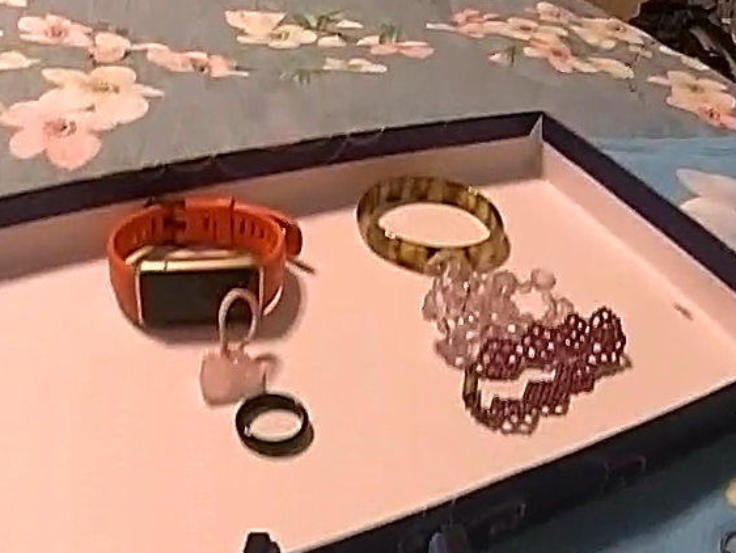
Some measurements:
Question: Is the orange watch at (x=201, y=227) small enough across to fit a 90 millimeters opening?
Answer: yes

